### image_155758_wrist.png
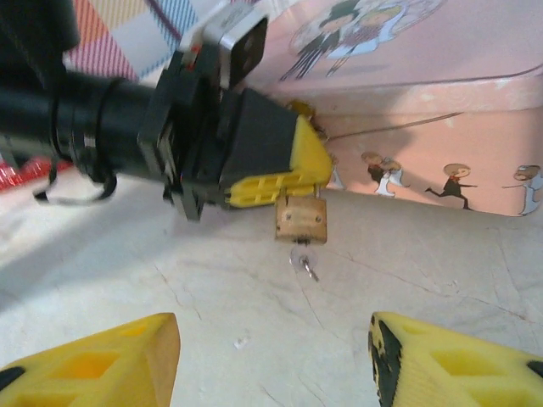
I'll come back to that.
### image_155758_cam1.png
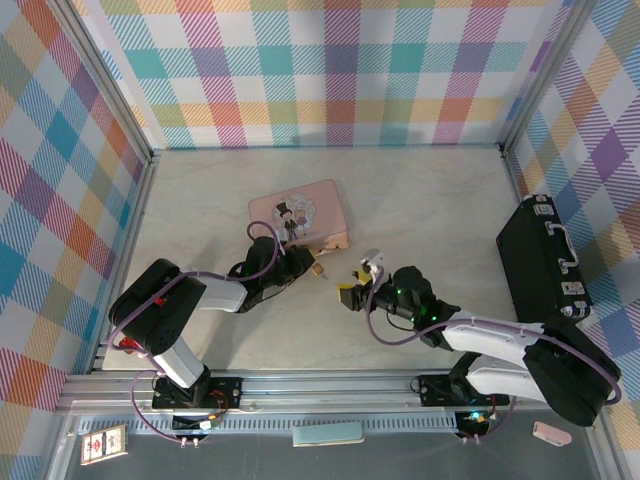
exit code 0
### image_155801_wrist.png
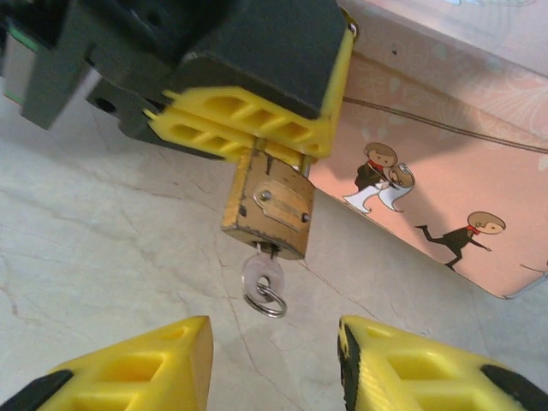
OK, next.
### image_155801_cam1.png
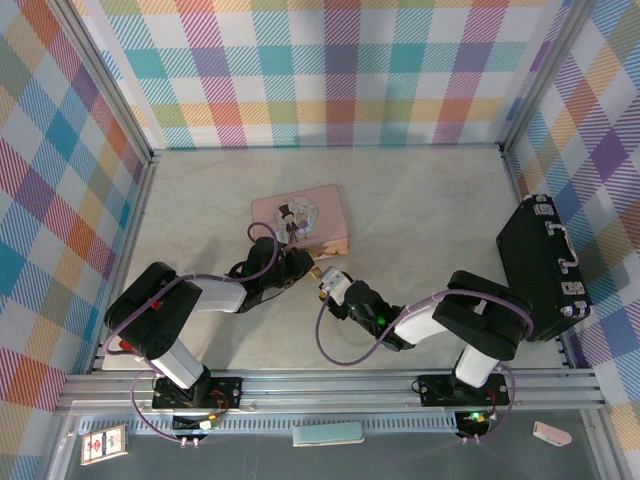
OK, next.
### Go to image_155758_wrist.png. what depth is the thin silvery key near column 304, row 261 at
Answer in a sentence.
That's 0.240 metres.

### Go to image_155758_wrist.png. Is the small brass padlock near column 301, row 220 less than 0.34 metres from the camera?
yes

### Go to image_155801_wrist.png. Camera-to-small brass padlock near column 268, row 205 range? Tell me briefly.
0.084 metres.

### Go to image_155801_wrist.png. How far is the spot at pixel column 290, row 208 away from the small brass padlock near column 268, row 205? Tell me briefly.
Somewhere around 0.007 metres.

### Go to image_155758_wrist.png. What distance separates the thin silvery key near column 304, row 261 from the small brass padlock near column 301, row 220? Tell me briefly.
Somewhere around 0.060 metres.

